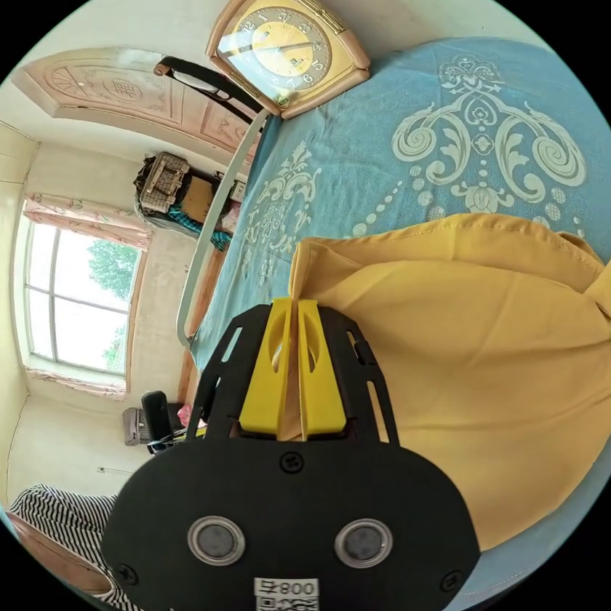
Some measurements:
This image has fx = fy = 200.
estimated depth of the basket @ (163, 179) = 1.243 m
estimated depth of point (272, 149) = 0.512 m
estimated depth of point (454, 200) = 0.149 m
